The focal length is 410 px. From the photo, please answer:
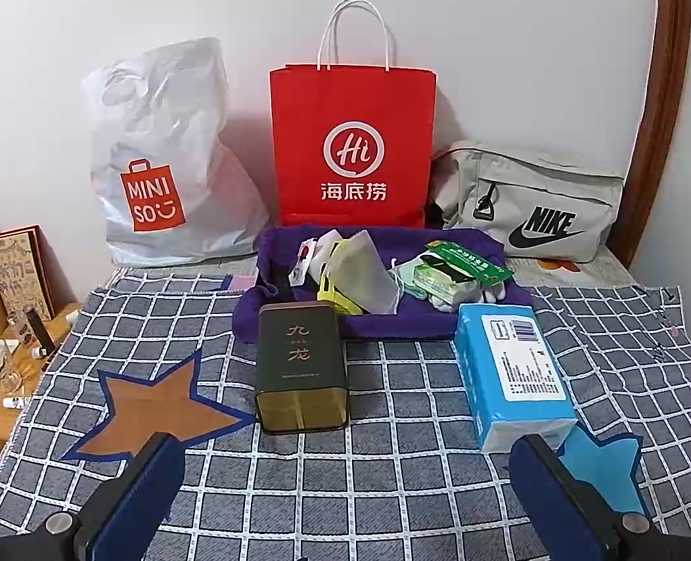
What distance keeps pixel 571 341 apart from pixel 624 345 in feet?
0.335

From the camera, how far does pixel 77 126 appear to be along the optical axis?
0.593 metres

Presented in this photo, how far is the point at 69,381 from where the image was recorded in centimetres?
37.2

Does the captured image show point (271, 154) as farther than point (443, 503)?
Yes

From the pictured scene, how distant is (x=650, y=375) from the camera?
1.311 feet

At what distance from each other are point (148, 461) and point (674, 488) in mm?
464

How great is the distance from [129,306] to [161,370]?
0.137m

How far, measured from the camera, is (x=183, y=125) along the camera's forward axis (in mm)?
451

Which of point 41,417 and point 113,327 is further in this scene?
point 113,327

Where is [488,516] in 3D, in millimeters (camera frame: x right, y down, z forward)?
(120, 193, 278)

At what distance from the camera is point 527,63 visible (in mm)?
588

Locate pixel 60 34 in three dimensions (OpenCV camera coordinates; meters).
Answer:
(-0.505, -0.461, 0.486)

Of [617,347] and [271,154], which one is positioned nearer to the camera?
[617,347]

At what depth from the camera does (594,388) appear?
1.263 ft

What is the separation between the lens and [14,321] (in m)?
0.632

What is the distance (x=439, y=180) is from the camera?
64.2cm

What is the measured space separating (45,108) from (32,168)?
133 millimetres

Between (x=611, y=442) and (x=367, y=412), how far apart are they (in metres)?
0.260

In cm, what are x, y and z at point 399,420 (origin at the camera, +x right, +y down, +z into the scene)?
(5.2, 13.3, 36.8)

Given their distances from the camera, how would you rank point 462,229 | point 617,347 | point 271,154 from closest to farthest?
point 617,347
point 462,229
point 271,154

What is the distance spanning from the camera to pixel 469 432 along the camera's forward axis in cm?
35.7

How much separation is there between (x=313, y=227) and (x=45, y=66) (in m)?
0.609

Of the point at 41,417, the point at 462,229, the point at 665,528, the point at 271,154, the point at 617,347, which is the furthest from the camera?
the point at 271,154
